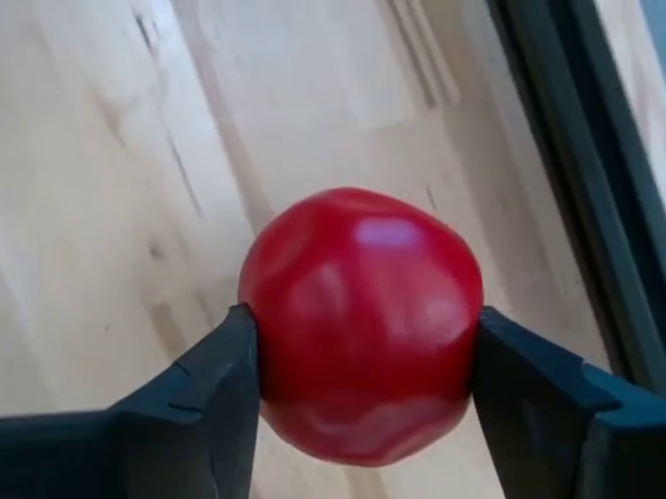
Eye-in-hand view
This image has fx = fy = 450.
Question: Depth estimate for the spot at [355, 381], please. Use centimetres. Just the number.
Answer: 9.0

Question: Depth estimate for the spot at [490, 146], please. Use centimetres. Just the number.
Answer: 14.5

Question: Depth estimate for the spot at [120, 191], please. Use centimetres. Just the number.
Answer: 15.1

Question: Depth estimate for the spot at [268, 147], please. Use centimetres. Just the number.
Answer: 14.8

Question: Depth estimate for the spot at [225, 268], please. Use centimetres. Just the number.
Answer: 15.1

